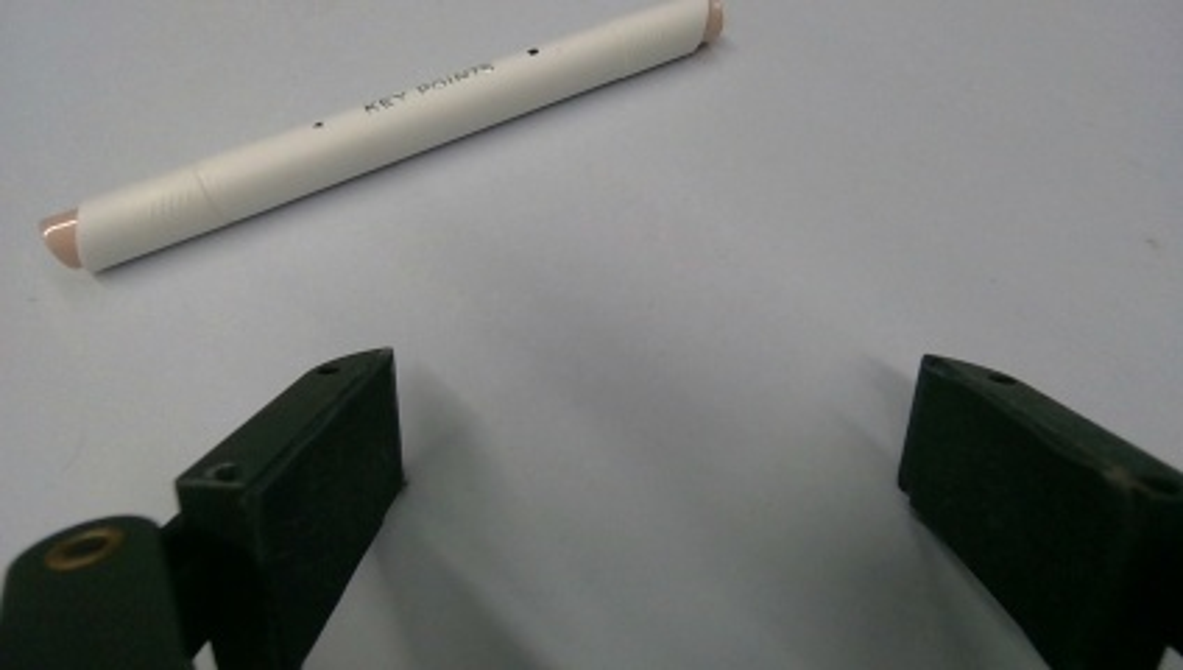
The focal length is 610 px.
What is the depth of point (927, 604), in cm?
9.3
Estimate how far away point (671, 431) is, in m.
0.10
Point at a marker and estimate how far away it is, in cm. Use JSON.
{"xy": [171, 207], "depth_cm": 11.5}
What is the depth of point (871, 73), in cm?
14.8
